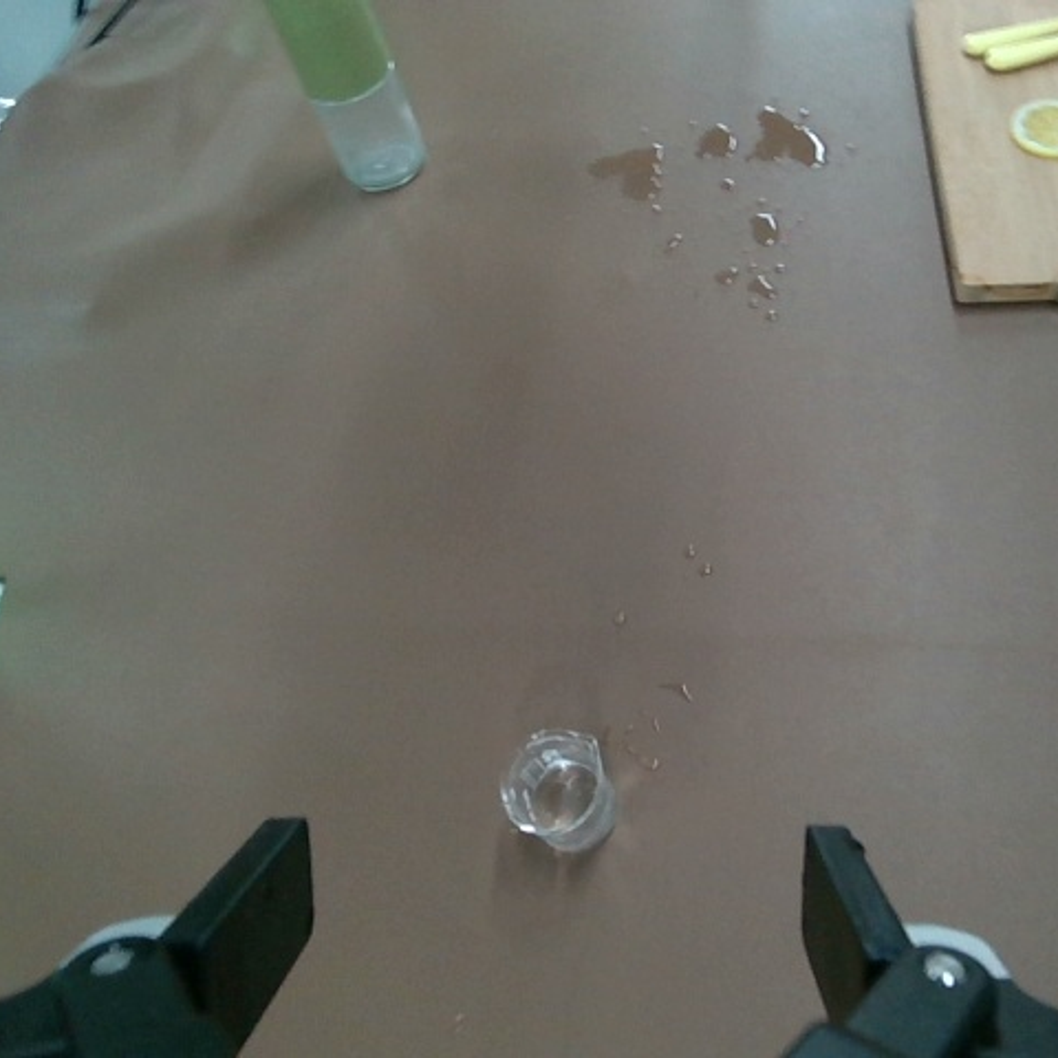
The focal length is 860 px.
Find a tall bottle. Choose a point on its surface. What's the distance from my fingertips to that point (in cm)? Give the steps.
Where the fingertips would meet: at (564, 843), depth ~ 16.4 cm
Tall bottle: at (333, 38), depth ~ 61.1 cm
Ahead = object depth - fingertip depth = 61.1 - 16.4 = 44.7 cm
Right of the fingertips ~ -19.7 cm
Down from the fingertips ~ -41.7 cm
Distance = sqrt(ahead**2 + right**2 + down**2) = sqrt(44.7**2 + (-19.7)**2 + (-41.7)**2) = 64.2 cm
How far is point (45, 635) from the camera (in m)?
0.546
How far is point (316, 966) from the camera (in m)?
0.423
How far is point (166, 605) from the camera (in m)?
0.543
